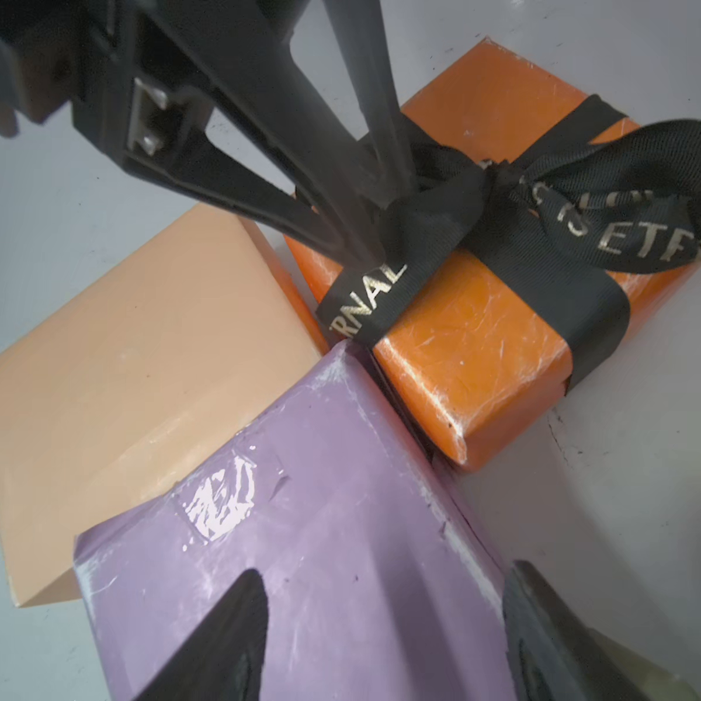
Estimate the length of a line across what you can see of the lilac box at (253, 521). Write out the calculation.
Physical size ≈ 14.4 cm
Edges: (106, 521), (468, 521)
Size in the image = 468 − 106 = 362 px
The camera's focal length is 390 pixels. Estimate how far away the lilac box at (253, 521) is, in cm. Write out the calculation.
Distance from the camera = focal length × physical size ÷ size in the image = 390 × 14.4 ÷ 362 = 15.5 cm
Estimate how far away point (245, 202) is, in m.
0.127
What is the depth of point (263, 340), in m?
0.181
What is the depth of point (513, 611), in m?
0.081
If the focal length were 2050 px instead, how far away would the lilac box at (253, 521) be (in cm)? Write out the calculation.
Distance from the camera = focal length × physical size ÷ size in the image = 2050 × 14.4 ÷ 362 = 81.5 cm
